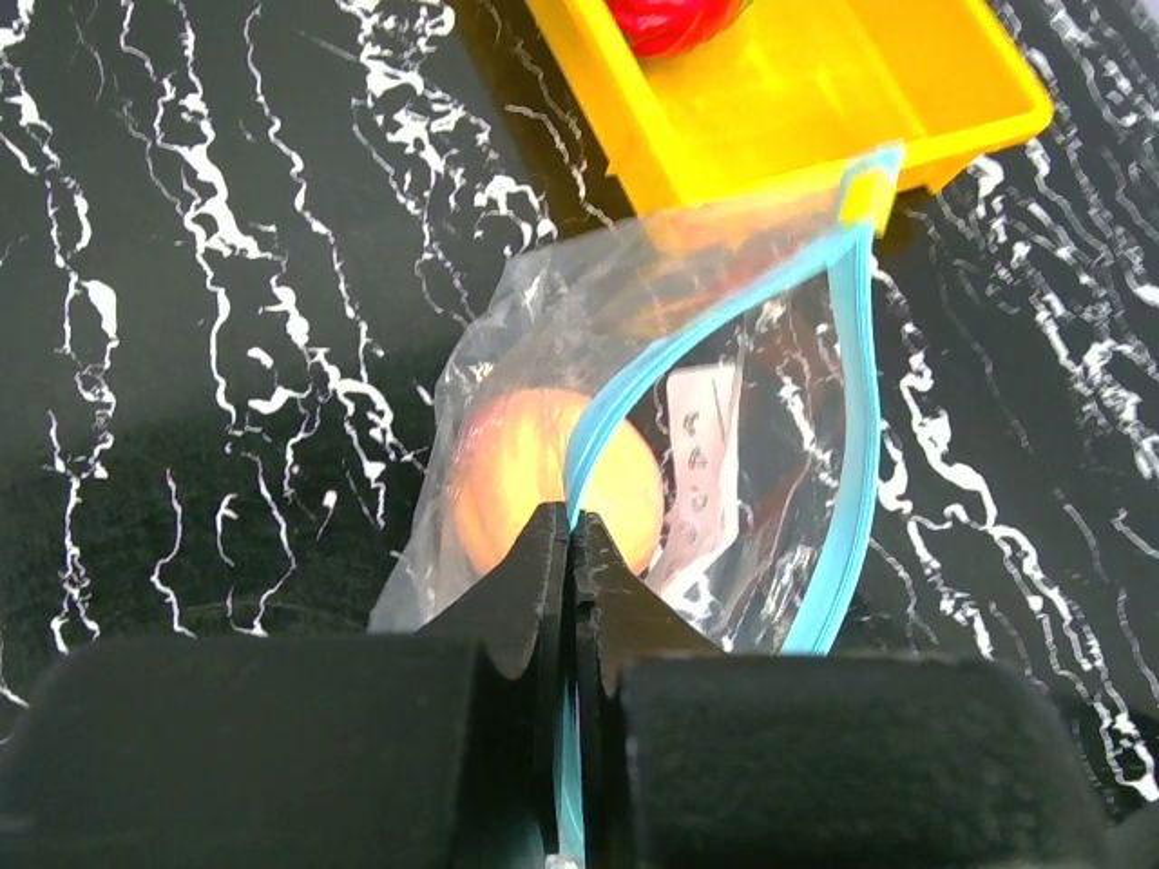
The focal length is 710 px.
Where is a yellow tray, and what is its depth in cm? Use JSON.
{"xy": [810, 82], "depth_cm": 42.7}
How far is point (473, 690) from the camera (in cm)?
3.8
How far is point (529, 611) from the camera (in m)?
0.09
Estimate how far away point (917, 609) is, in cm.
33.5
